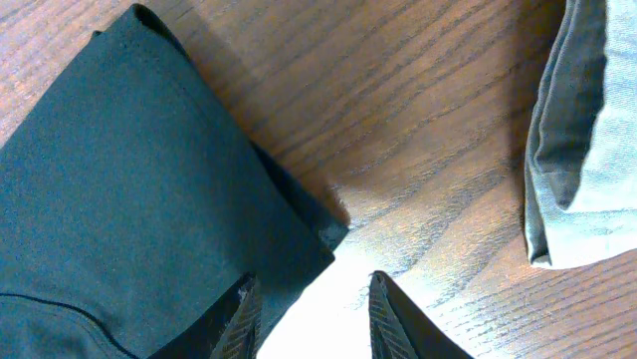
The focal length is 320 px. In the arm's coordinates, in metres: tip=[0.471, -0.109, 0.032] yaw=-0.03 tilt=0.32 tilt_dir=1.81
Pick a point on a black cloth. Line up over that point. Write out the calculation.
Black cloth: at (151, 210)
Spot straight below the gripper: (324, 251)
Offset right in the image ≈ -0.076 m
Offset up in the image ≈ 0.016 m
Image right, in the arm's axes = (cos(yaw), sin(yaw)) = (cos(-0.03), sin(-0.03)) = (1.000, -0.030)
Image up, in the arm's axes = (-sin(yaw), cos(yaw)) = (0.030, 1.000)
Move = offset right × image right + offset up × image up = -0.076 × (1.000, -0.030) + 0.016 × (0.030, 1.000) = (-0.076, 0.018) m
Goal = tip + move = (0.471, -0.109) + (-0.076, 0.018) = (0.395, -0.091) m
Length of the move = √((-0.076)² + 0.018²) = 0.078 m
Lined up to begin with (within 0.02 m)? 0.078 ≥ 0.02, so no
